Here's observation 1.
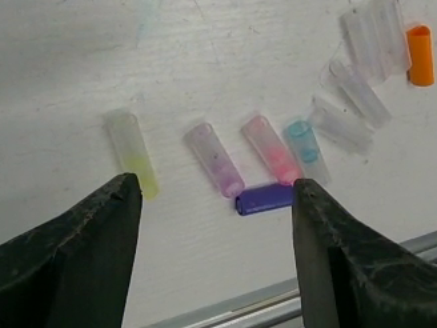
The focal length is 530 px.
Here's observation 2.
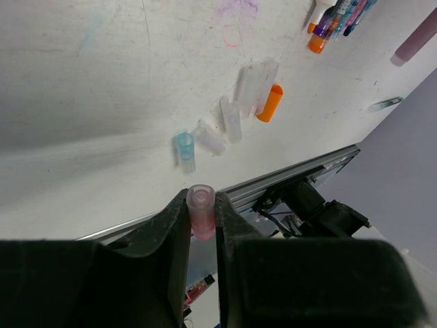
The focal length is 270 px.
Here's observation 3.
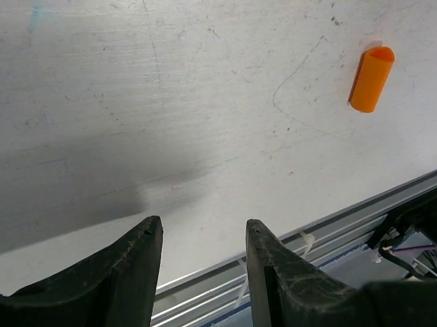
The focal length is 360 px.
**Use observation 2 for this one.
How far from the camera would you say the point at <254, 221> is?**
It's roughly 59 cm from the lens.

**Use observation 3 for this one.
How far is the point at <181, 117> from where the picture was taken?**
Roughly 13 cm.

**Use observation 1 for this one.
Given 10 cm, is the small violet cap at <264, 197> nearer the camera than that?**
No

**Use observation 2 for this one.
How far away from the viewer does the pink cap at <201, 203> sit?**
I'd say 12 cm.

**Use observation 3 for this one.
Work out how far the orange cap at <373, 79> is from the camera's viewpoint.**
Depth: 17 cm.

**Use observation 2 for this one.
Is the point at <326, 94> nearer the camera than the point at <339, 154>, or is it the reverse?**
the point at <326, 94>

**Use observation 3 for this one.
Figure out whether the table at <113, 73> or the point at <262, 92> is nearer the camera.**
Going with the table at <113, 73>.

